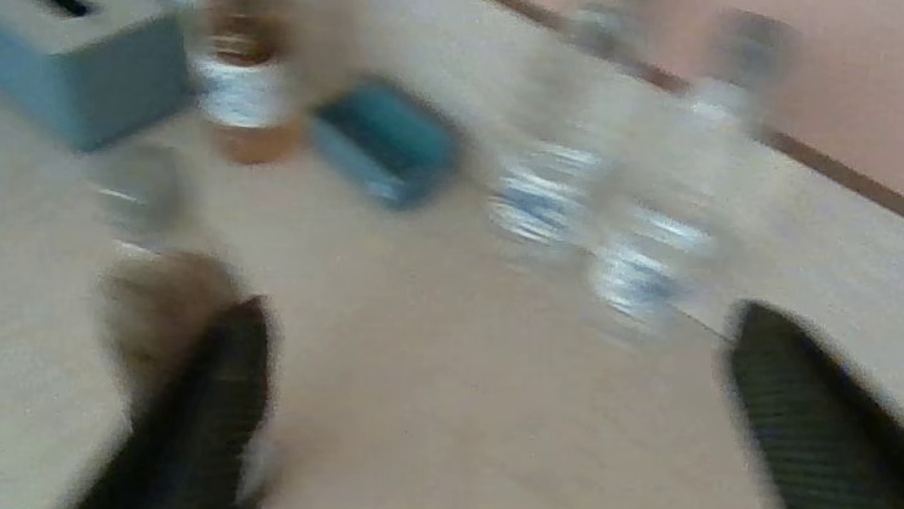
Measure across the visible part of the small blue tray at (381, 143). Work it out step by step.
Real size ~ 8.3 cm
Edges: (353, 181), (415, 98)
Size in pixels = sqrt((415 - 353)**2 + (181 - 98)**2) = 104 px
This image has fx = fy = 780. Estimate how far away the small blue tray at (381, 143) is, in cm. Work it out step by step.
Depth = focal length * real size / size in pixels = 780 * 8.3 / 104 = 62.3 cm
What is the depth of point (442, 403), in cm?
49.6
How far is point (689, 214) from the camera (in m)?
0.448
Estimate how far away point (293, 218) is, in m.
0.586
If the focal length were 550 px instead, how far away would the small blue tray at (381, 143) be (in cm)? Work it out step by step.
Depth = focal length * real size / size in pixels = 550 * 8.3 / 104 = 43.9 cm
